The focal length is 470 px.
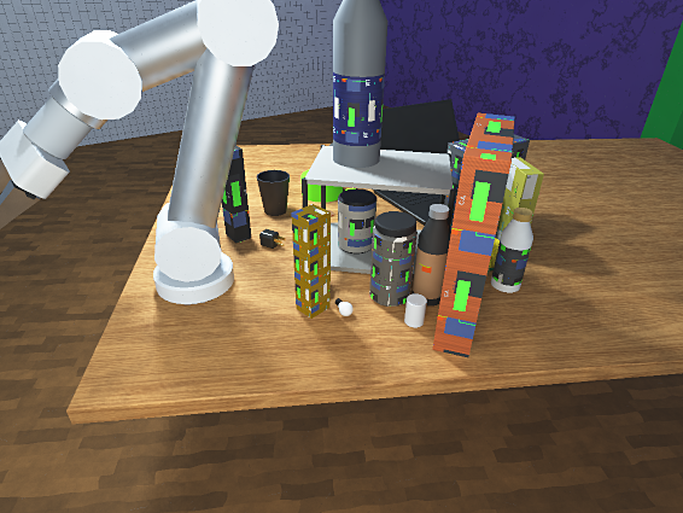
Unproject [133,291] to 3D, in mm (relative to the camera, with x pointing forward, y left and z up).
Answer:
(828, 364, -61)

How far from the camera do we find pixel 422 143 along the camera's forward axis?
4.136 feet

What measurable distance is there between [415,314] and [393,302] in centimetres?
5.8

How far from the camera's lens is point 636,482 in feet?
4.327

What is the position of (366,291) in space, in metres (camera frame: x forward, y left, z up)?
(0.837, -0.044, -0.062)

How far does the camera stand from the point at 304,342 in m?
0.723

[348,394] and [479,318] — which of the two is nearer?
[348,394]

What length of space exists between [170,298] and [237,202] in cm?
24.0

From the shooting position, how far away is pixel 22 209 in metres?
0.686

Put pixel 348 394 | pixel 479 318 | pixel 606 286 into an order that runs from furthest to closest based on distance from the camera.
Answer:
pixel 606 286 → pixel 479 318 → pixel 348 394

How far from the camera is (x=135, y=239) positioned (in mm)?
2449

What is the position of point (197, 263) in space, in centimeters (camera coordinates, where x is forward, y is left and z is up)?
(77.1, 23.5, -1.2)

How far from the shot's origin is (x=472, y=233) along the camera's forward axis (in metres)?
0.595

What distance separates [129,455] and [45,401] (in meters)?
0.402

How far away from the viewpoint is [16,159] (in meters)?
0.670

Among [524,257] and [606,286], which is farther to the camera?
[606,286]

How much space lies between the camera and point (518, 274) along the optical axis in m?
0.821

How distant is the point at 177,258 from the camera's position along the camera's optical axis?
29.80 inches

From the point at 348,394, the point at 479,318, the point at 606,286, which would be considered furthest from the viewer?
the point at 606,286

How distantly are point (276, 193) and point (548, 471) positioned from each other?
110.8 centimetres

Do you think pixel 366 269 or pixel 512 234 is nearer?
pixel 512 234

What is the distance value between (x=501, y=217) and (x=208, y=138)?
1.907ft

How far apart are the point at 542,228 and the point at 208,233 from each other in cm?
72.7
